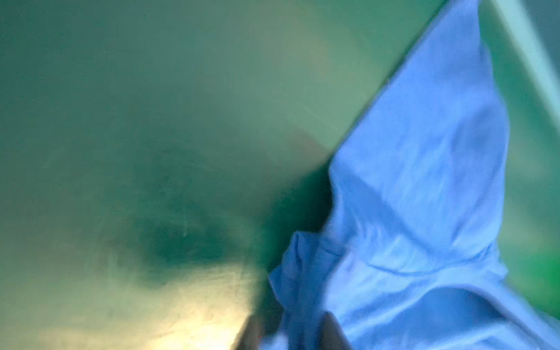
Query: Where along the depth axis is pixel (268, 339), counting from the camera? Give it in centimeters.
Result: 13.2 centimeters
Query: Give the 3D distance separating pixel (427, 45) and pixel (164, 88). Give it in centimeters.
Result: 16.7 centimeters
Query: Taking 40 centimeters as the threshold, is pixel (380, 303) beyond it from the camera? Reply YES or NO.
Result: NO
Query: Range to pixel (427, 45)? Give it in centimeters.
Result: 15.4 centimeters
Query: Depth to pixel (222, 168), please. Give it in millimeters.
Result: 112 millimeters
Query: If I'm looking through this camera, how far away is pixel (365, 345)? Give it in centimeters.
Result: 15.6 centimeters
